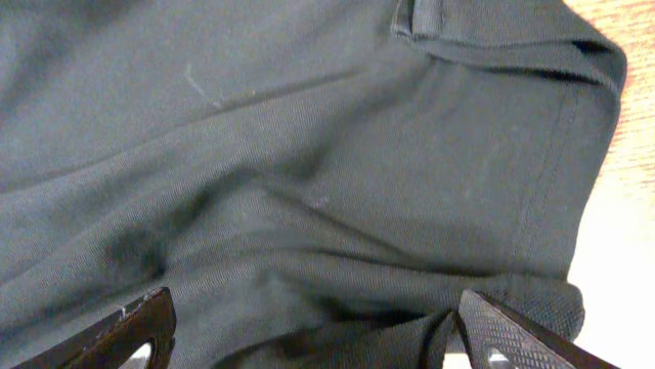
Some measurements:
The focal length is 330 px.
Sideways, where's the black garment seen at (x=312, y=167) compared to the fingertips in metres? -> 0.006 m left.
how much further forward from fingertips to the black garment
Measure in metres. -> 0.067 m.
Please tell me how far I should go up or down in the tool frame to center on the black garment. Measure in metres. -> 0.015 m up.
